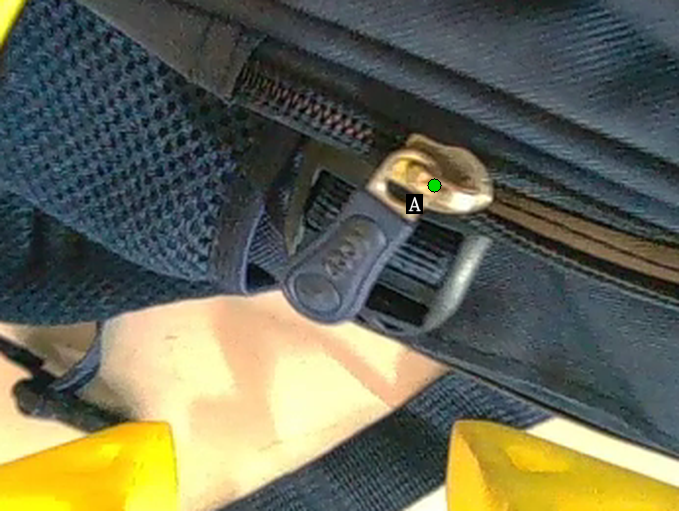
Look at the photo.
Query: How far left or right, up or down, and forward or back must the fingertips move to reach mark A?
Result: 1.7 cm right, 2.4 cm up, 2.8 cm forward
